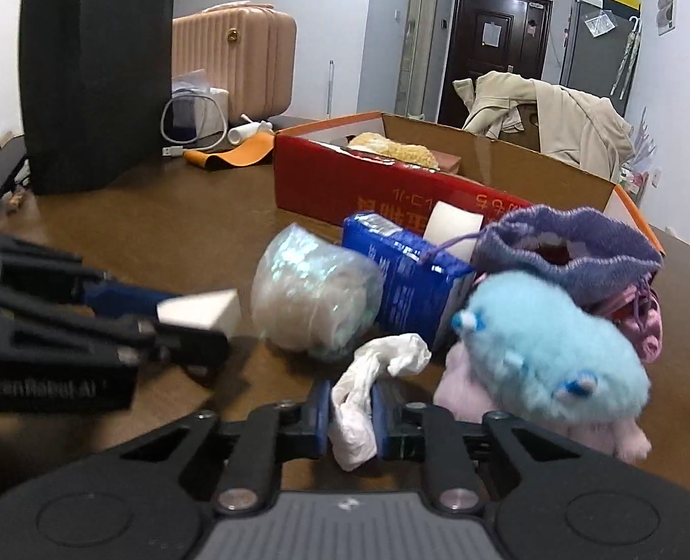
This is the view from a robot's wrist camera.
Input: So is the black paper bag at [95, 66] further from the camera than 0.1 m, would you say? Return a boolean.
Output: true
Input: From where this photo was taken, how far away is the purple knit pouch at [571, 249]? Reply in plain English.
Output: The distance from the camera to the purple knit pouch at [571, 249] comes out to 0.141 m.
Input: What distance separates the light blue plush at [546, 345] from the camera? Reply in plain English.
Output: In this image, the depth of the light blue plush at [546, 345] is roughly 0.109 m.
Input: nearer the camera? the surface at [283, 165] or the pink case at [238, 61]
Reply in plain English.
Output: Weighing the surface at [283, 165] against the pink case at [238, 61] for camera distance, the nearer is the surface at [283, 165].
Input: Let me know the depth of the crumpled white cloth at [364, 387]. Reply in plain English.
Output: Along the camera's viewing axis, the crumpled white cloth at [364, 387] is 0.135 m out.
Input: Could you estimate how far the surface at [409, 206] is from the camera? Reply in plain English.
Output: The surface at [409, 206] has a depth from the camera of 0.283 m.
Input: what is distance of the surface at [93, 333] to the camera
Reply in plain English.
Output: The surface at [93, 333] appears at a camera distance of 0.099 m.
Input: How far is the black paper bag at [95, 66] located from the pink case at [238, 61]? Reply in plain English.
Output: The direct distance between the black paper bag at [95, 66] and the pink case at [238, 61] works out to 0.293 m.
